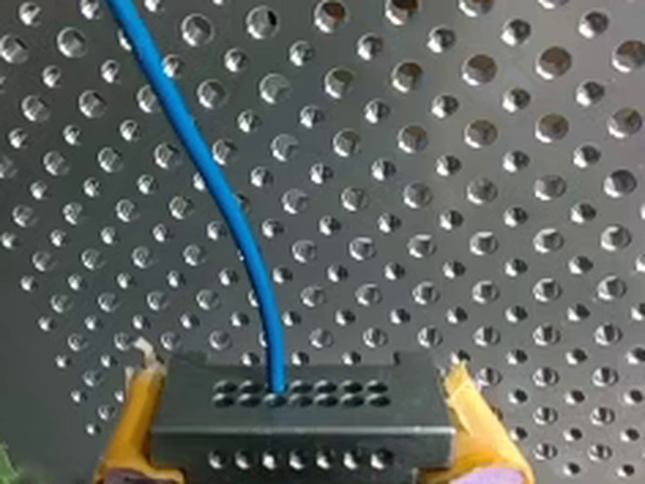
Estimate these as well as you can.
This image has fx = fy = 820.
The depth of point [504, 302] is 28.9 centimetres.
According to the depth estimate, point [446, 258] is 28.1 centimetres from the camera.
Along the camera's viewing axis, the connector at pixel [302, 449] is 12.0 centimetres out.
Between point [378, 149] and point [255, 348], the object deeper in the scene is point [255, 348].
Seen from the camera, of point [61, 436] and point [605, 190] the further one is point [61, 436].
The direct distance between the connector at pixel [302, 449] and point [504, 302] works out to 18.2 centimetres.
